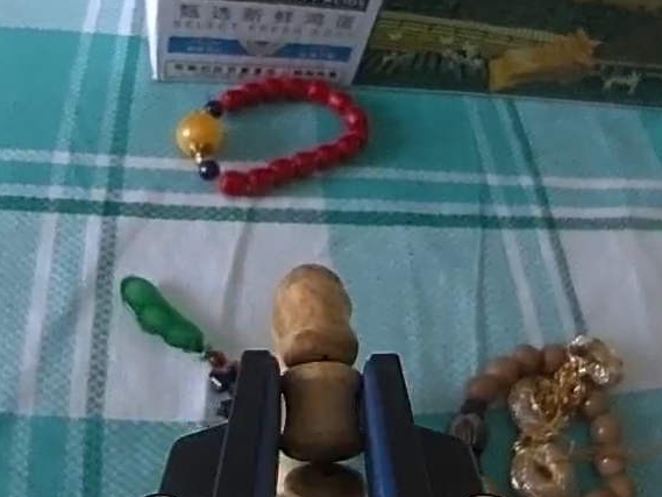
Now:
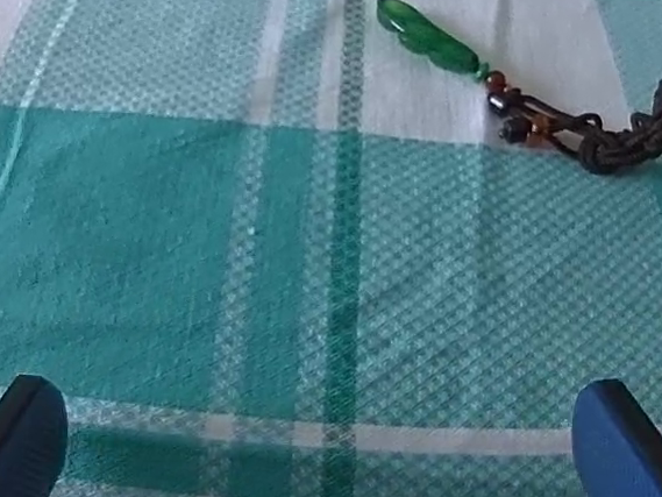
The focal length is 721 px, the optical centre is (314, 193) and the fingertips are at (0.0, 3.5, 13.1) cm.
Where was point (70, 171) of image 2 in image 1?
out of view
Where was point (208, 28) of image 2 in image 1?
out of view
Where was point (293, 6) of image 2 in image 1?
[53, 286]
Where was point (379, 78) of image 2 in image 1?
[121, 361]
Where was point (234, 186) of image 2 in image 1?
[8, 474]
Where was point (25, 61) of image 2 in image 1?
out of view
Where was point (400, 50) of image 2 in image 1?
[139, 332]
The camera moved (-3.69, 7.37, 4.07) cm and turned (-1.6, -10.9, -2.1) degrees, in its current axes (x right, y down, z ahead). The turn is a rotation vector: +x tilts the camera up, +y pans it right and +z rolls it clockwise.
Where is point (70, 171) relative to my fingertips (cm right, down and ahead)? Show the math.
In image 1: out of view, so can't triangulate
Depth by eye: about 15.5 cm
Right of the camera: about -5.5 cm
Down from the camera: about -0.5 cm
From the fingertips = (right, down, depth) - fingertips = (-5.5, -0.5, 15.5) - (0.0, 3.5, 13.1) = (-5.5, -4.0, 2.4) cm
If I closed now, would that point be between the fingertips? no
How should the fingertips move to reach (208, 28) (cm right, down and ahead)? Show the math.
In image 1: out of view, so can't triangulate
Depth by eye: about 18.8 cm
Right of the camera = (x - centre x) * depth / focal length = (208 - 314) * 18.8 / 721 = -2.8 cm
Down from the camera = (y - centre y) * depth / focal length = (28 - 193) * 18.8 / 721 = -4.3 cm
From the fingertips = (right, down, depth) - fingertips = (-2.8, -4.3, 18.8) - (0.0, 3.5, 13.1) = (-2.8, -7.8, 5.7) cm
If I closed now, would that point be between the fingertips? no
